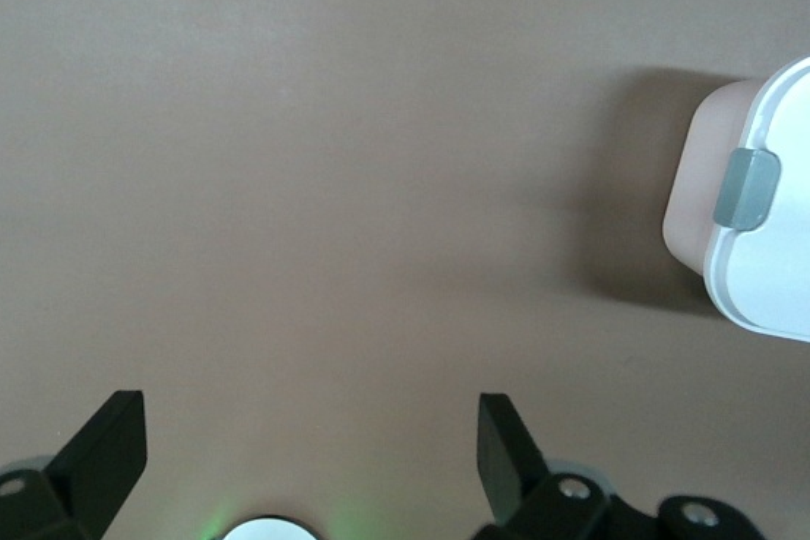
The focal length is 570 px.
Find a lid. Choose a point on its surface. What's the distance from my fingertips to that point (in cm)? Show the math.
Where the fingertips would meet: at (311, 424), depth: about 16.4 cm
Lid: at (756, 272), depth: about 46.3 cm
Forward = object depth - fingertip depth = 46.3 - 16.4 = 29.9 cm
Right of the fingertips: about 34.8 cm
Down from the fingertips: about -1.0 cm
Straight-line distance = sqrt(forward^2 + right^2 + down^2) = sqrt(29.9^2 + 34.8^2 + (-1.0)^2) = 45.9 cm
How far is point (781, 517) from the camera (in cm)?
66.7
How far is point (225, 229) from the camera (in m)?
0.630
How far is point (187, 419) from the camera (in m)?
0.673
